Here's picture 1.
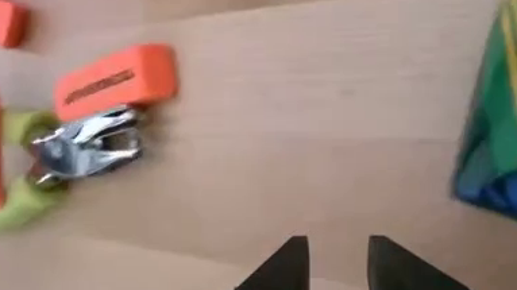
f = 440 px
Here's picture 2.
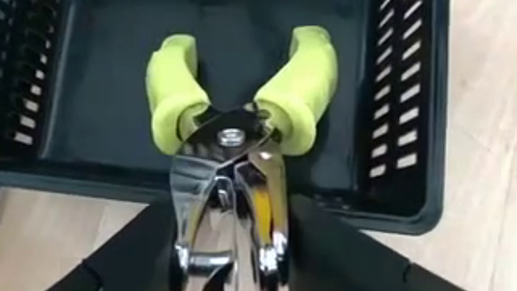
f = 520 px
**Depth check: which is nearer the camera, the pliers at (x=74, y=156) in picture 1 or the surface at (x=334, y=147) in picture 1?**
surface at (x=334, y=147) in picture 1

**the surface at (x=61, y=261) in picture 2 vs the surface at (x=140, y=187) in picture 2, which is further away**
surface at (x=61, y=261) in picture 2

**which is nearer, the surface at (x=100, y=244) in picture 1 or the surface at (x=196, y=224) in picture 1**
surface at (x=196, y=224) in picture 1

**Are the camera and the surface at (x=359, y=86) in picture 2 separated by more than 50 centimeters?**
No.

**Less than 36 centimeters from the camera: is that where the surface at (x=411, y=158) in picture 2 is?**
Yes.

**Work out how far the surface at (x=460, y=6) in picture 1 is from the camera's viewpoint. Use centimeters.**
12.3

